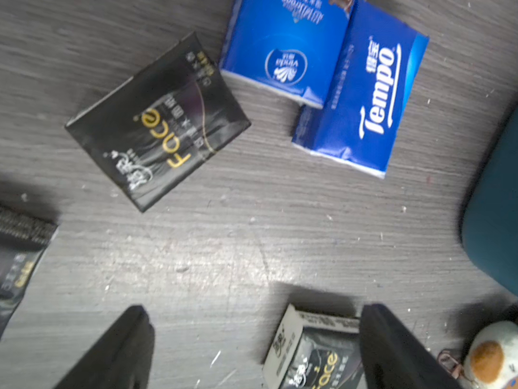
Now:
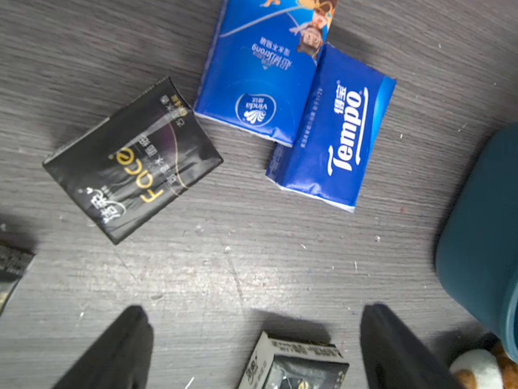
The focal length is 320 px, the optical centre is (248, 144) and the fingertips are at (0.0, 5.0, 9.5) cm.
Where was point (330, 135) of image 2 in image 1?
[362, 96]
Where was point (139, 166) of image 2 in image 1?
[165, 128]
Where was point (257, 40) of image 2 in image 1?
out of view
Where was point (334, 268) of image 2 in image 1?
[360, 240]
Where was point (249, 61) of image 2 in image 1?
[279, 14]
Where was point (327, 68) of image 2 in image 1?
[359, 23]
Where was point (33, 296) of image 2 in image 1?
[57, 269]
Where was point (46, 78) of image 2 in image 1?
[64, 37]
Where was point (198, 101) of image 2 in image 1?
[224, 59]
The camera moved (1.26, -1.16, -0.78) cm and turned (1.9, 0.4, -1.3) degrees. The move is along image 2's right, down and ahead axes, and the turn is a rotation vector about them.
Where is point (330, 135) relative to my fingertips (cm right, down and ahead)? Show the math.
In image 1: (362, 96)
Lens distortion: small
Without the rotation = (362, 96) rotated by (-1.9, -0.4, 1.3) degrees = (360, 109)
Parallax in x = 360 − 330 = 30 px
Pixels from centre = 360 − 248 = 112 px
Depth = (focal length × move right − pixels from centre × move ahead) / parallax = (320 × 1.26 − 112 × (-0.78)) / 30 = (403.2 − (-87.36)) / 30 = 490.56 / 30 = 16.4 cm
Right of the camera = (x − centre x) × depth / focal length = (330 − 248) × 16.4 / 320 = 4.2 cm
Down from the camera = (y − centre y) × depth / focal length = (135 − 144) × 16.4 / 320 = -0.5 cm
Offset = (right, down, depth) − fingertips = (4.2, -0.5, 16.4) − (0.0, 5.0, 9.5) = (4.2, -5.5, 6.9) cm
Between the fingers? no
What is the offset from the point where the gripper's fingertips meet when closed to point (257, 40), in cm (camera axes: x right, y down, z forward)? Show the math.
In image 1: out of view, so can't triangulate
Depth ≈ 14.2 cm
Right of the camera ≈ 0.4 cm
Down from the camera ≈ -4.3 cm
Offset = (right, down, depth) − fingertips = (0.4, -4.3, 14.2) − (0.0, 5.0, 9.5) = (0.4, -9.3, 4.7) cm
Between the fingers? no
